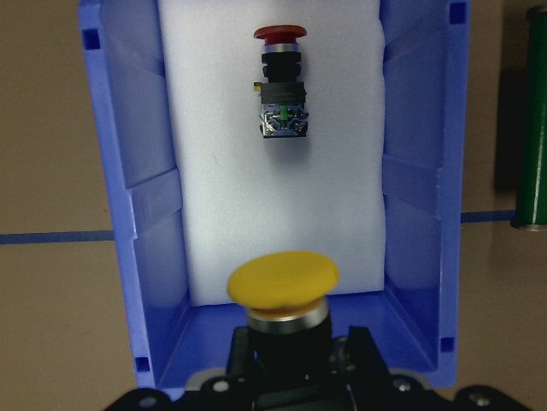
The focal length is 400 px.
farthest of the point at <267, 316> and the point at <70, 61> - the point at <70, 61>
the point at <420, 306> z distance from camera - 27.7 cm
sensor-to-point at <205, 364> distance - 28.5 cm
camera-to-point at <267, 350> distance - 14.3 cm
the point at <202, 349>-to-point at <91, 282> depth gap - 8.4 cm
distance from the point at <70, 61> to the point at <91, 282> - 20.5 cm
